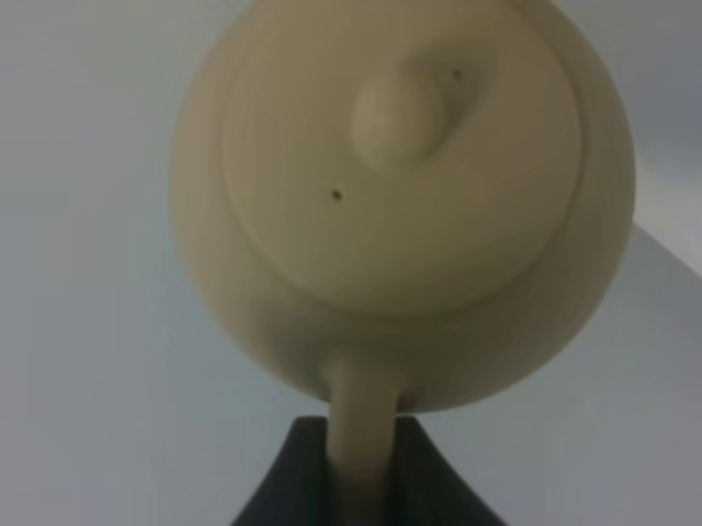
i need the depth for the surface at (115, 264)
26.7 centimeters
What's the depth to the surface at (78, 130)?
25.8 centimeters
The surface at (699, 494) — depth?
29.7 centimeters
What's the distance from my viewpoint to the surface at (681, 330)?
29.4 centimeters
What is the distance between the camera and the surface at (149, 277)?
26.8 centimeters
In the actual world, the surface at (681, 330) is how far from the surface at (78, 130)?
26.4 centimeters
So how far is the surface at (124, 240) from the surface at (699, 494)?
27.0 centimeters
